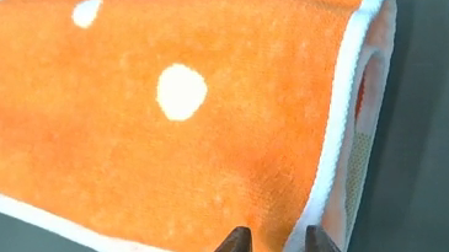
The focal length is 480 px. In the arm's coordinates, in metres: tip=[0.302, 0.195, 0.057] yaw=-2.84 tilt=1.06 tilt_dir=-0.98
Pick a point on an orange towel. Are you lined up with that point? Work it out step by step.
Orange towel: pixel (138, 116)
Spot straight below the gripper: (287, 237)
Gap right in the picture ≈ -0.074 m
Gap up in the picture ≈ 0.049 m
Picture right, in the arm's axes = (cos(yaw), sin(yaw)) = (cos(-2.84), sin(-2.84)) = (-0.955, -0.297)
Picture up, in the arm's axes = (-sin(yaw), cos(yaw)) = (0.297, -0.955)
Move = gap right · picture right + gap up · picture up = -0.074 · (-0.955, -0.297) + 0.049 · (0.297, -0.955) = (0.085, -0.025) m
Goal = tip + move = (0.302, 0.195) + (0.085, -0.025) = (0.387, 0.170) m
Length of the move = √(0.085² + (-0.025)²) = 0.089 m
Lined up (within 0.02 m)? 0.089 ≥ 0.02, so no
